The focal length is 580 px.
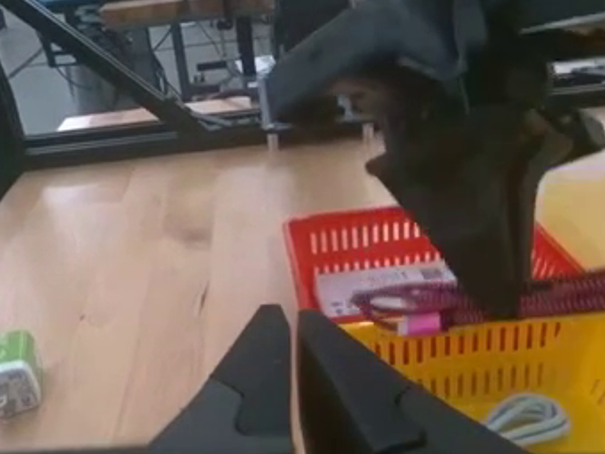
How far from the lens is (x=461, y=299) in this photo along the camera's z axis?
0.247 metres

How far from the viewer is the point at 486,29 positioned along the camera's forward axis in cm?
23.5

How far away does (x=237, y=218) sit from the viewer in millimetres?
522

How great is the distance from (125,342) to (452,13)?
10.92 inches

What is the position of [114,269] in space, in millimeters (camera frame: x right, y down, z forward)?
(-152, 35, 458)

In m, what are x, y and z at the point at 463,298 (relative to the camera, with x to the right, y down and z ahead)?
(0.066, 0.030, 0.246)

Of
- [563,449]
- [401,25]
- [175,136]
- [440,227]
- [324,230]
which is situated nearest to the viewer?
[401,25]

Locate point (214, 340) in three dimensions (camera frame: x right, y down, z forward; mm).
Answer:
(-58, 74, 373)

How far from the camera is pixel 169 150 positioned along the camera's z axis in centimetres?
66.5

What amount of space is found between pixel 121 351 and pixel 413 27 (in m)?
0.278

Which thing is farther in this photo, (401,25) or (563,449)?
(563,449)

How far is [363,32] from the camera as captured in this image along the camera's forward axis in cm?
18.7

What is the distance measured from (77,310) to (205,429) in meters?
0.387

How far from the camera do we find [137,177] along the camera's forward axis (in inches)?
24.41

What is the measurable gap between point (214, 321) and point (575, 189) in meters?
0.251

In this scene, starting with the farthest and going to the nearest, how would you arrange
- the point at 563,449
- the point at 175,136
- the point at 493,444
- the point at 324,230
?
the point at 175,136 > the point at 324,230 > the point at 563,449 > the point at 493,444

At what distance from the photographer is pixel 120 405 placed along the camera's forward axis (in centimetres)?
32.8

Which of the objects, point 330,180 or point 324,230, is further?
point 330,180

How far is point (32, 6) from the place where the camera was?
1.923ft

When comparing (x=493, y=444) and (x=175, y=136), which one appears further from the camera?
(x=175, y=136)

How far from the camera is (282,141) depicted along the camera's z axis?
663 mm

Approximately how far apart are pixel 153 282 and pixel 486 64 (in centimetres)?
29.8

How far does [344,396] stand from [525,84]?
201 millimetres
